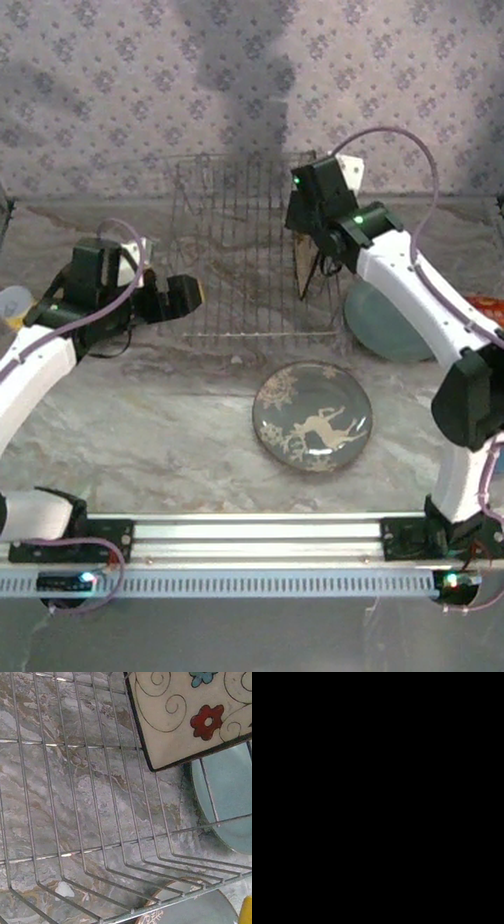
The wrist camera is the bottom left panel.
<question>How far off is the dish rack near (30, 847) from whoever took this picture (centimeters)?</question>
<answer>Looks like 28.3 centimeters.</answer>
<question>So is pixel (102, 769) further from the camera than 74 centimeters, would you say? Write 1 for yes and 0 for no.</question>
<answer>0</answer>
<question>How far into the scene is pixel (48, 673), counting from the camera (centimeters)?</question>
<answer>Estimated at 34.9 centimeters.</answer>
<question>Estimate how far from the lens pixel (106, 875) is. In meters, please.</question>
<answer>Roughly 0.331 meters.</answer>
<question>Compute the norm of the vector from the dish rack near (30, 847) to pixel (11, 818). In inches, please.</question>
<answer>Around 1.4 inches.</answer>
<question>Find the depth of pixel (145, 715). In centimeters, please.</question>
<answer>The depth is 37.2 centimeters.</answer>
